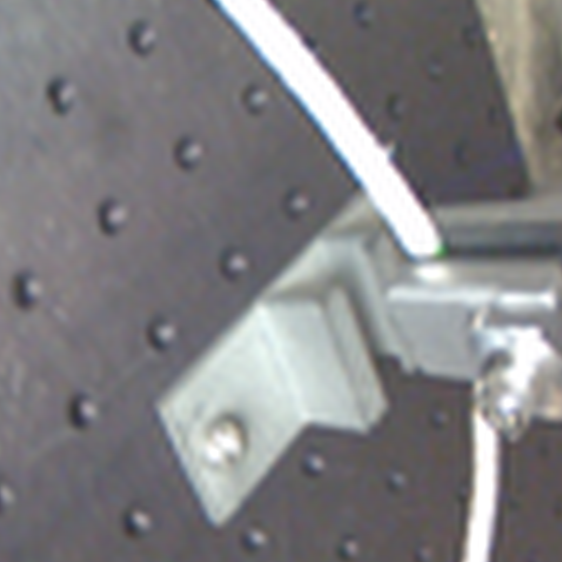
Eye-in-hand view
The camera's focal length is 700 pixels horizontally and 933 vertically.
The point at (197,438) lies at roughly 6.7 in from the camera.
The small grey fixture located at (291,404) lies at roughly 7.4 in from the camera.
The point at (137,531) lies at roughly 6.4 in from the camera.
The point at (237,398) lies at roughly 7.0 in from the camera.
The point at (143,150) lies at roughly 6.5 in from the camera.
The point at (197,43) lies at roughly 6.9 in from the camera.
